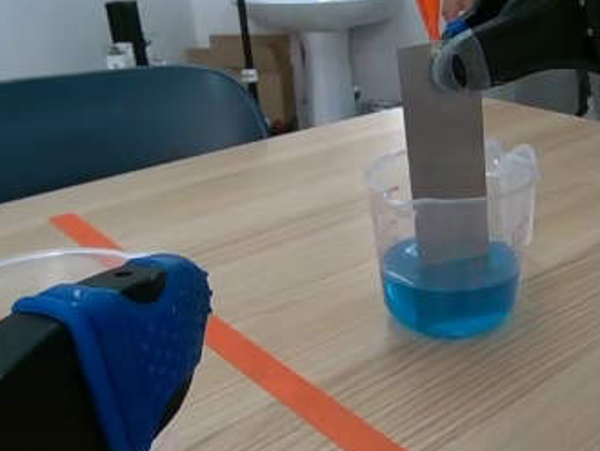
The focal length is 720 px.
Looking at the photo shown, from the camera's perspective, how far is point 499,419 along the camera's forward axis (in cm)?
31.4

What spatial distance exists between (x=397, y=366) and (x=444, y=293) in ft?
0.149

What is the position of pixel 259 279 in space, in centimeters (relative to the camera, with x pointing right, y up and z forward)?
(-2.5, -3.5, 47.2)

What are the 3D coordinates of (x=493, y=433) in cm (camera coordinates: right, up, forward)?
(8.6, -9.3, 30.6)

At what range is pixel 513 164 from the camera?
1.286ft

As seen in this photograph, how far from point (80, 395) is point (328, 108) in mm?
2870

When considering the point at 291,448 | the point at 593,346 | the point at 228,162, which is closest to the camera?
the point at 291,448

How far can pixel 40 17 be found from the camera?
244.2cm

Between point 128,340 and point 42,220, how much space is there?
53.3 centimetres

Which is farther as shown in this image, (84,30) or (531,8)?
(84,30)

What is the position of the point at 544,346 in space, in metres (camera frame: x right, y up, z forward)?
(0.131, -0.065, 0.368)

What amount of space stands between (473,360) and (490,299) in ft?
0.115

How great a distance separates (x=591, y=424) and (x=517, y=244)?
10.6cm

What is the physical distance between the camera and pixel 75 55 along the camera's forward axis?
99.69 inches

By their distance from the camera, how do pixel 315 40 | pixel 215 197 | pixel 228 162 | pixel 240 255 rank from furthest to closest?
pixel 315 40
pixel 228 162
pixel 215 197
pixel 240 255

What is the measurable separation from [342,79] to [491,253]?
2586 millimetres

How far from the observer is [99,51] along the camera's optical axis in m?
2.596

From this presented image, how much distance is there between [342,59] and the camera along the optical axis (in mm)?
2859

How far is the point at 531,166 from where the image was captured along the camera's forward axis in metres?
0.383

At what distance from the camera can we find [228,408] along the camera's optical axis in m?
0.344

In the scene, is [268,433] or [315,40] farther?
[315,40]

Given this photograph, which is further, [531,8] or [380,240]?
[380,240]

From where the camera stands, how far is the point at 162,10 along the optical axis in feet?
8.983
